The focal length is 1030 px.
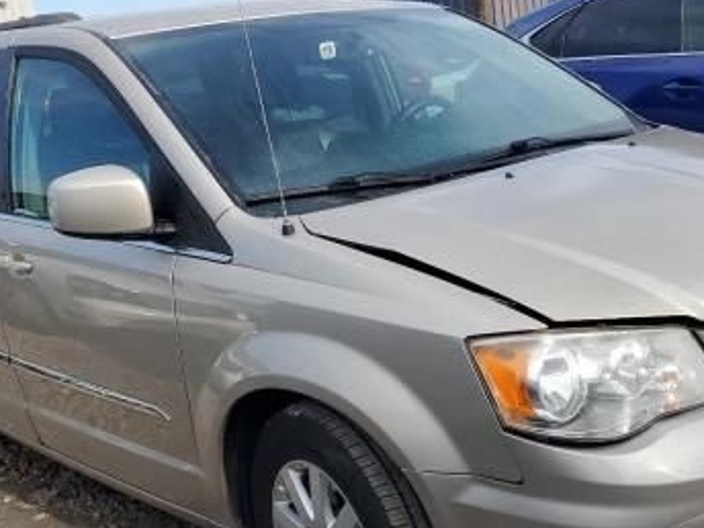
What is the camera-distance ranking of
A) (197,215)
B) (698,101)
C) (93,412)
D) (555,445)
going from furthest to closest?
1. (698,101)
2. (93,412)
3. (197,215)
4. (555,445)

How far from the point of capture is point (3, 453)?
472 cm

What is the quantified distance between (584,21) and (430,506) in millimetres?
4302

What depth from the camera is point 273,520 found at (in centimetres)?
259

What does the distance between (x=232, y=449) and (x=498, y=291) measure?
0.94 meters

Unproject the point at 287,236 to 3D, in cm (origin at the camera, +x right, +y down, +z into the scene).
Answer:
(-15, -6, 249)

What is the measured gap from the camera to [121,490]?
10.7ft

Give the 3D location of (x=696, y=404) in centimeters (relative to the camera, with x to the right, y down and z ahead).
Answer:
(69, 28, 202)

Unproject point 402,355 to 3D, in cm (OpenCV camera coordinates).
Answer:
(10, 19, 214)

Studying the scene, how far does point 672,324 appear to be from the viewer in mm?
2058

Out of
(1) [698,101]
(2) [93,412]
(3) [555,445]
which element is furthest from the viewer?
(1) [698,101]

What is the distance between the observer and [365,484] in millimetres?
2231

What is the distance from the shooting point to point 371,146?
9.63 ft

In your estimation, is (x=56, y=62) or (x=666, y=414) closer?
(x=666, y=414)

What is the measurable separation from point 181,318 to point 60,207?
42cm

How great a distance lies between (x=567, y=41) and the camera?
19.3ft

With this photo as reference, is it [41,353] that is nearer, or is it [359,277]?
[359,277]

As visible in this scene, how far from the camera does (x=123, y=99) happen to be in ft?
9.68

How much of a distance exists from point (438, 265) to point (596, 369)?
0.42 m

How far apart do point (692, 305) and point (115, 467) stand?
6.25ft

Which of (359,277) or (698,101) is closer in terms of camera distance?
(359,277)

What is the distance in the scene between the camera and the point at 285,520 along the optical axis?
2.55m

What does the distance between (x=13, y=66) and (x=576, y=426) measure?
7.90 ft
